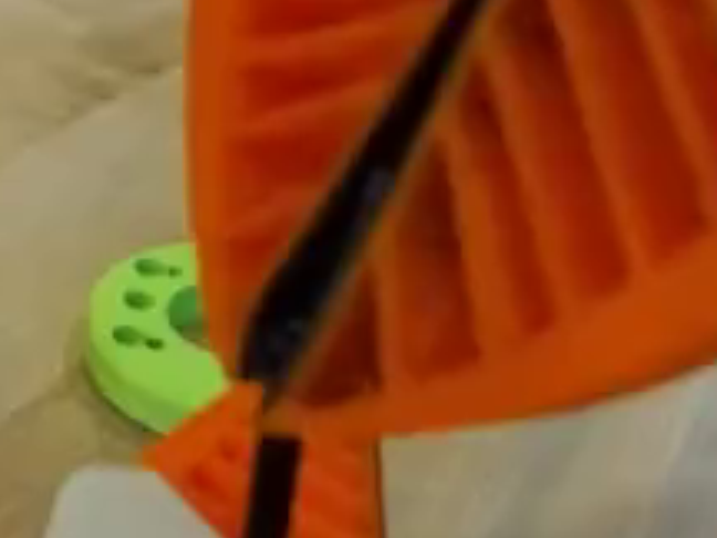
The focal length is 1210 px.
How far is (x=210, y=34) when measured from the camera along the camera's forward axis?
14.6 cm

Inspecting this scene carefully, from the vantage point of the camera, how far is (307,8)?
14.2cm

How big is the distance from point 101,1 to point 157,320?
26.9 centimetres

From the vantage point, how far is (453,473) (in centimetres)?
40.3

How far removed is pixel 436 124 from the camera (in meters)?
0.125

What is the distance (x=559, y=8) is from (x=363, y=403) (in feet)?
0.147

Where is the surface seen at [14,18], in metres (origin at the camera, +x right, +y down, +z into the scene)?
(-0.161, -0.117, 0.578)

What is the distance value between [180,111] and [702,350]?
0.475 meters

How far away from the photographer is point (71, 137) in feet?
1.672

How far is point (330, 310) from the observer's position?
5.12 inches

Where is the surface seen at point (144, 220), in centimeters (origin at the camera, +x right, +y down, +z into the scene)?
(-8.3, -1.8, 47.5)

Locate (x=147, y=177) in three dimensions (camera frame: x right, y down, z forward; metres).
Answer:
(-0.086, -0.037, 0.499)

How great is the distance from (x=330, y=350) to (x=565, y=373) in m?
0.028

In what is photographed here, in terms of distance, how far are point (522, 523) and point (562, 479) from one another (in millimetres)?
29

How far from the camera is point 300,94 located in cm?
14.4

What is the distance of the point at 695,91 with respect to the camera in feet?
0.354

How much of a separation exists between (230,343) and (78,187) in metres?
0.351

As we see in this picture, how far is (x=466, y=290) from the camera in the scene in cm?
12.7
